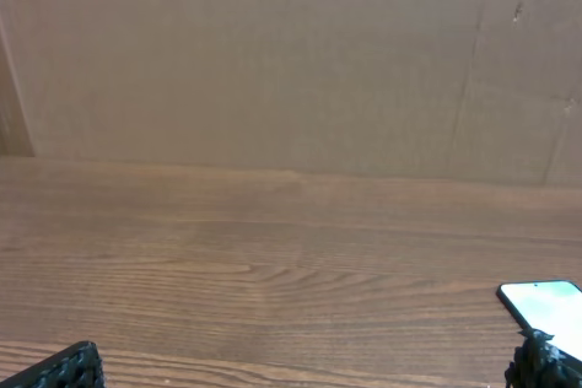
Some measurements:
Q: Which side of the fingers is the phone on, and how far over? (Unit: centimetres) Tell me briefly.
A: Just about 22.0 centimeters to the right.
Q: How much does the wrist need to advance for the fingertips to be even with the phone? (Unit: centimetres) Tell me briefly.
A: Around 20.5 centimeters forward.
